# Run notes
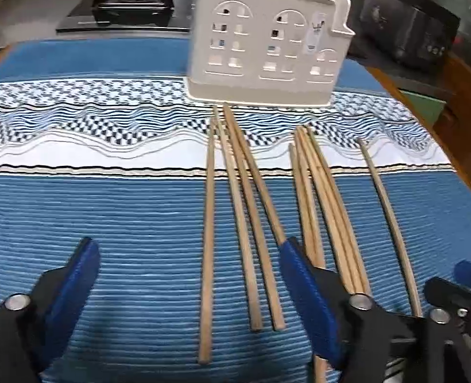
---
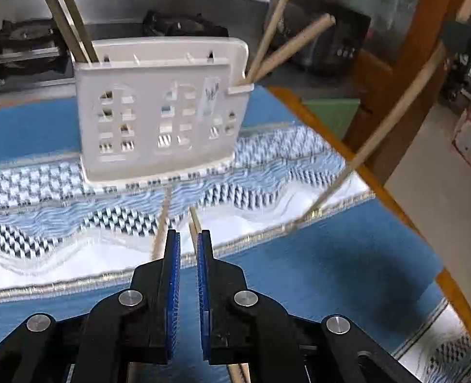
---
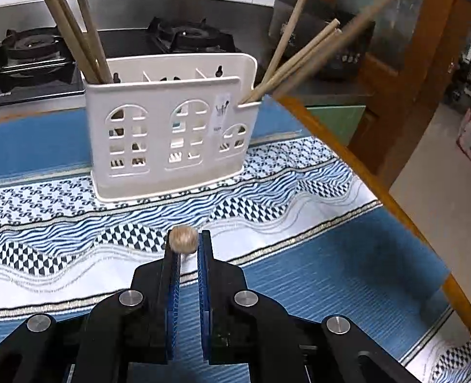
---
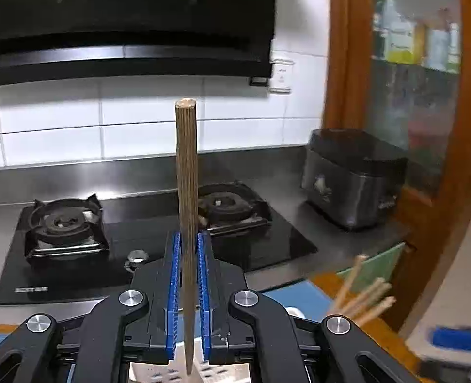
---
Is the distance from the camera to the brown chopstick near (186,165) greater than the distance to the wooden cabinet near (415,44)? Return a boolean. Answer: false
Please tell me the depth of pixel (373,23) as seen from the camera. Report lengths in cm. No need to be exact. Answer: 89 centimetres
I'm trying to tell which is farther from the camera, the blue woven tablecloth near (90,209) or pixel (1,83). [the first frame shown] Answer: pixel (1,83)
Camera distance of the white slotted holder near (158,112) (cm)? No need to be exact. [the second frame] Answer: 27 centimetres
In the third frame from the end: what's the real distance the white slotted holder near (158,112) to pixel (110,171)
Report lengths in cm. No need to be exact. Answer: 9 centimetres
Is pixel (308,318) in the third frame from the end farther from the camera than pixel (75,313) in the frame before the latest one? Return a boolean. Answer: true
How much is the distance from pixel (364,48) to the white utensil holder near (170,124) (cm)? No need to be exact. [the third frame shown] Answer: 77 centimetres
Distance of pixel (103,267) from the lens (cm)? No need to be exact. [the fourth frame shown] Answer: 59 centimetres
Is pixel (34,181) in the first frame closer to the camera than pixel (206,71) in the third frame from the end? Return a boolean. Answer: true
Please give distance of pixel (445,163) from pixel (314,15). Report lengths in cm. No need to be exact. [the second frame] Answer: 264 centimetres
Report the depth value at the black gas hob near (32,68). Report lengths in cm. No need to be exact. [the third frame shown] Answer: 52 centimetres
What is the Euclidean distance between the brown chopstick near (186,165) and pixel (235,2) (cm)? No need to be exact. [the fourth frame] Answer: 84 centimetres
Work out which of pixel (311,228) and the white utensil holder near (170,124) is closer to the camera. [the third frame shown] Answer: the white utensil holder near (170,124)
